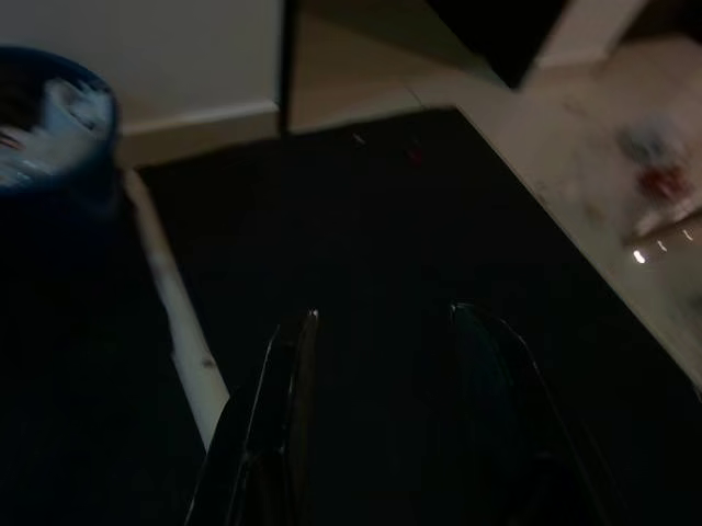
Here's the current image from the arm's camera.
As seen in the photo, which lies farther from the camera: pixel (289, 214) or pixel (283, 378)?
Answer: pixel (289, 214)
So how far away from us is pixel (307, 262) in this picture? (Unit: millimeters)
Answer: about 907 millimeters
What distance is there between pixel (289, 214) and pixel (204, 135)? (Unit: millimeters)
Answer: about 261 millimeters
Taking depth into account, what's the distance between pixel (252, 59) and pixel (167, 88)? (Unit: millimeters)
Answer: about 180 millimeters
